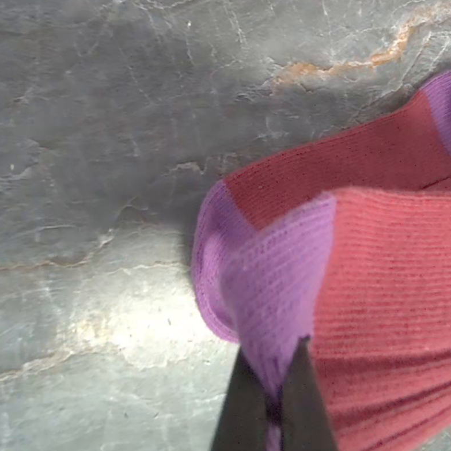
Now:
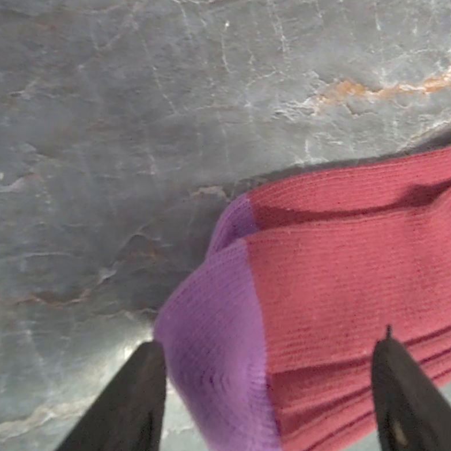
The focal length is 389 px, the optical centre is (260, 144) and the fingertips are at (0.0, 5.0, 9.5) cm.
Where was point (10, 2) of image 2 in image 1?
[4, 24]
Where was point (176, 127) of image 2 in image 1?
[153, 115]
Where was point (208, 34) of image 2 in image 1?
[173, 34]
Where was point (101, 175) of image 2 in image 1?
[93, 160]
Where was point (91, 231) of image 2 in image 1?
[90, 206]
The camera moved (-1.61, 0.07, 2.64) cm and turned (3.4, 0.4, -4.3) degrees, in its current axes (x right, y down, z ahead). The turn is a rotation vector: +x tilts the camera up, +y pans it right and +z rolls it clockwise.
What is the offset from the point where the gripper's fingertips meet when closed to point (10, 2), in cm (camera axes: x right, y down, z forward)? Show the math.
Match in image 1: (4, 24)
Lens distortion: small
With the camera's turn undone = (4, 24) rotated by (-3.4, -0.4, 4.3) degrees = (13, 30)
Parallax in y = 30 - 2 = 28 px
Pixels from centre = 30 - 144 = -114 px
Depth = (focal length * move down - pixels from centre * move ahead) / parallax = (389 * 0.07 - (-114) * 2.64) / 28 = (27.23 - (-300.96)) / 28 = 328.19 / 28 = 11.7 cm
Right of the camera ≈ -7.5 cm
Down from the camera ≈ -4.0 cm
From the fingertips = (right, down, depth) - fingertips = (-7.5, -4.0, 11.7) - (0.0, 5.0, 9.5) = (-7.5, -9.0, 2.2) cm
If I closed now, would that point be between the fingertips? no
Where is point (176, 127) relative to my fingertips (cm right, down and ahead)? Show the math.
Match in image 1: (153, 115)
Lens distortion: small
With the camera's turn undone = (153, 115) rotated by (-3.4, -0.4, 4.3) degrees = (152, 130)
Parallax in x = 152 - 176 = -24 px
Pixels from centre = 152 - 260 = -108 px
Depth = (focal length * move right - pixels from centre * move ahead) / parallax = (389 * (-1.61) - (-108) * 2.64) / (-24) = (-626.29 - (-285.12)) / (-24) = -341.17 / (-24) = 14.2 cm
Right of the camera = (x - centre x) * depth / focal length = (176 - 260) * 14.2 / 389 = -3.1 cm
Down from the camera = (y - centre y) * depth / focal length = (127 - 144) * 14.2 / 389 = -0.6 cm
From the fingertips = (right, down, depth) - fingertips = (-3.1, -0.6, 14.2) - (0.0, 5.0, 9.5) = (-3.1, -5.6, 4.7) cm
If I closed now, would that point be between the fingertips? no
